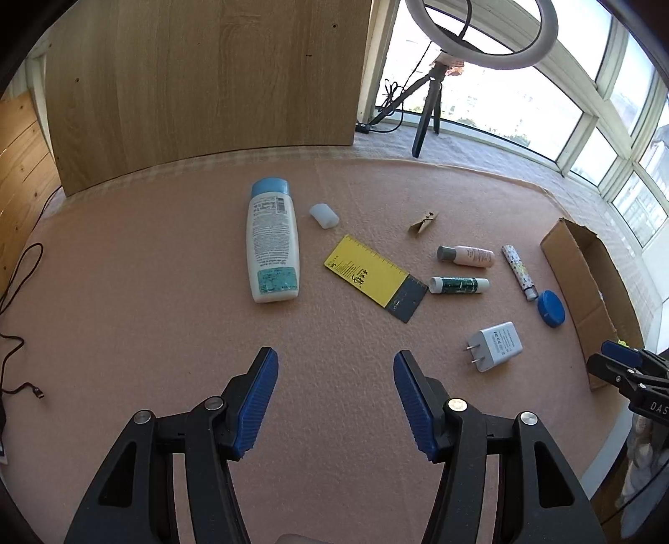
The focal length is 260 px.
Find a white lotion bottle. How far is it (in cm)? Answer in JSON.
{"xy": [272, 252], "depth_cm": 20.9}
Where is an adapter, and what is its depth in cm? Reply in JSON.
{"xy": [496, 344], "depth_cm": 18.9}
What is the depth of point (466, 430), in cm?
6.1
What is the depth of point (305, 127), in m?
0.34
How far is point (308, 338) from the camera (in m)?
0.20
